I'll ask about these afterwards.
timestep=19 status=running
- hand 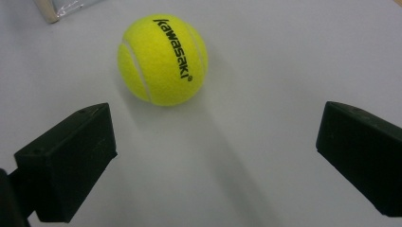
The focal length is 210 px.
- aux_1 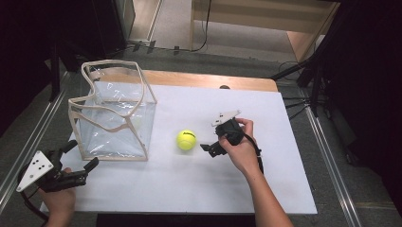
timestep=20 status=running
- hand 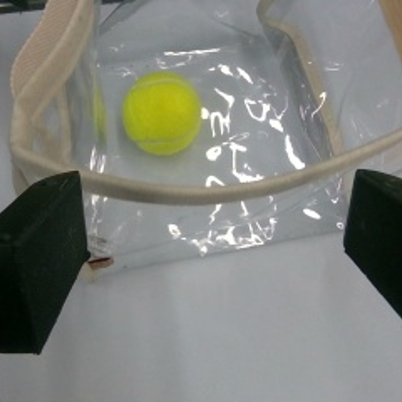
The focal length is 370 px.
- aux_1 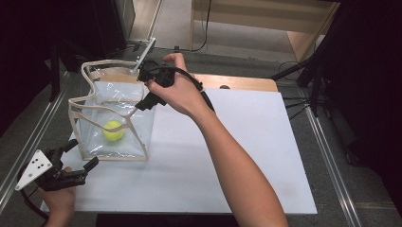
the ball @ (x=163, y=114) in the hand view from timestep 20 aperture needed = 6.3 cm
